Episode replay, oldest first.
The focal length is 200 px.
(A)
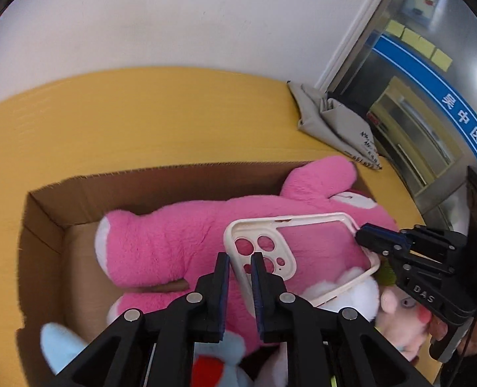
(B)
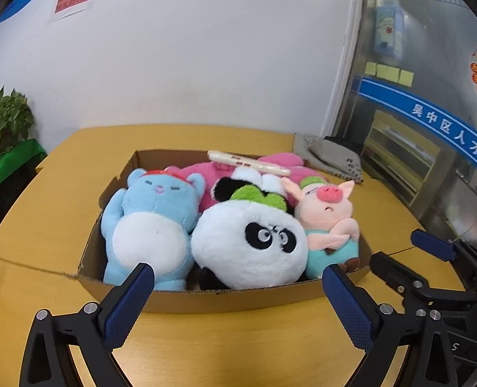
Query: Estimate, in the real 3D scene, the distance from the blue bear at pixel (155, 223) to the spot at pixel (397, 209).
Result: Straight line: 81.1 centimetres.
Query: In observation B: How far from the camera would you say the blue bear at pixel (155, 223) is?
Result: Around 24.7 centimetres.
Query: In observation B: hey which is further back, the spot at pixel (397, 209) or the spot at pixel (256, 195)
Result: The spot at pixel (397, 209) is further away.
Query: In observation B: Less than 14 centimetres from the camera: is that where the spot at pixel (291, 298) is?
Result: no
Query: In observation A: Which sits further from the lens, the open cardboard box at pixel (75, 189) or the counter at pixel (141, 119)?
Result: The counter is further.
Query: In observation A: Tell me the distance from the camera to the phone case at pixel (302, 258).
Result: Somewhere near 14.8 centimetres.
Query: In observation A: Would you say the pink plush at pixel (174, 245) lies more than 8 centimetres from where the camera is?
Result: yes
